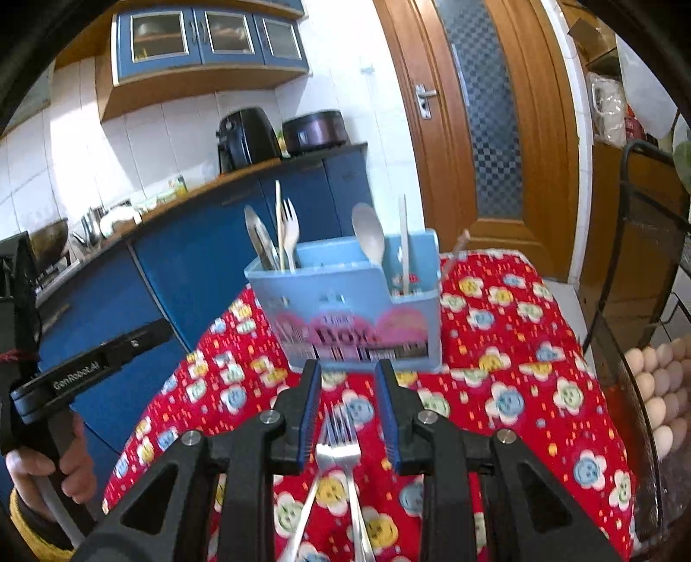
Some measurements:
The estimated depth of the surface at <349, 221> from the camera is 127.9 centimeters.
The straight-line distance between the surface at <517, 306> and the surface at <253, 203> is 77.3 centimeters.
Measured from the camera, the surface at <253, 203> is 77.3 centimeters away.
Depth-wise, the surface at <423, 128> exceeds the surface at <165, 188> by 17.8 centimeters.
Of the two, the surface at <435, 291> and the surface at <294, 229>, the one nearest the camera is the surface at <435, 291>.
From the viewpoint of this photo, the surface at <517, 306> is 31.5 centimeters away.
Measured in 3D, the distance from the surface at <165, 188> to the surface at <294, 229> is 103.8 centimeters.
